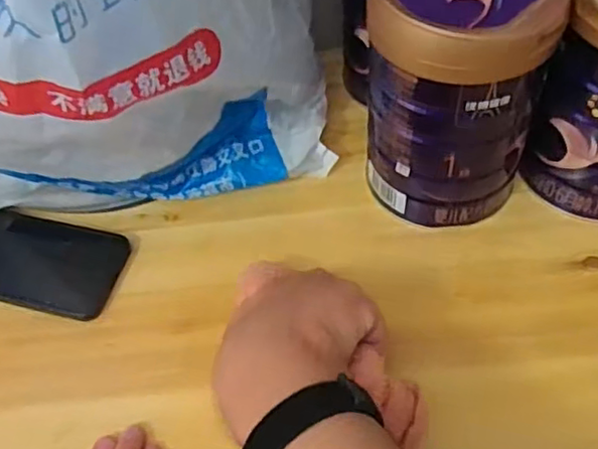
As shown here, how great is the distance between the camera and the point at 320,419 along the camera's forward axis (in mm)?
304

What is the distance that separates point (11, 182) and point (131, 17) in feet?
0.815

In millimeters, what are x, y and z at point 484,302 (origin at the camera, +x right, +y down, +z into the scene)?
(142, 60, 492)

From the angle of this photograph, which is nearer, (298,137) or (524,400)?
(524,400)

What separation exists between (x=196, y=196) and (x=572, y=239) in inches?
12.37

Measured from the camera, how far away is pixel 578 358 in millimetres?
459

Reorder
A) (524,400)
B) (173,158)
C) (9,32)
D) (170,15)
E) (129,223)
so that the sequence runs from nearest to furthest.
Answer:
(9,32), (170,15), (524,400), (173,158), (129,223)

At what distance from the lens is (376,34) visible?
0.429 m

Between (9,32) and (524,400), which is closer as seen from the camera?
(9,32)

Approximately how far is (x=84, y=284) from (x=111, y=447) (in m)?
0.234

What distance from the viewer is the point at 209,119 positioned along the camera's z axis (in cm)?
50.0

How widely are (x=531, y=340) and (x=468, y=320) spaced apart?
0.152 ft

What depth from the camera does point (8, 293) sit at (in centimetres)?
59.4

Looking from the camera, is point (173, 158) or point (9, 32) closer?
point (9, 32)

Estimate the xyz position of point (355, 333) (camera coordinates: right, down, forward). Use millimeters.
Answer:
(34, 65, 378)

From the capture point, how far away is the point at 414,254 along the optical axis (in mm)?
519

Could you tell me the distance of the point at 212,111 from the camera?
497 millimetres

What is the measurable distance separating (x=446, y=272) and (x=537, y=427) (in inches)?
5.20

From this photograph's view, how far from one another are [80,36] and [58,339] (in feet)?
0.798

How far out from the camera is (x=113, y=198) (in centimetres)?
56.5

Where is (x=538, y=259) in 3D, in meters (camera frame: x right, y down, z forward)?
(0.188, 0.028, 0.506)

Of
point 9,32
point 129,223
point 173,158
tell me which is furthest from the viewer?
point 129,223

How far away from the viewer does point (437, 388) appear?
461 mm
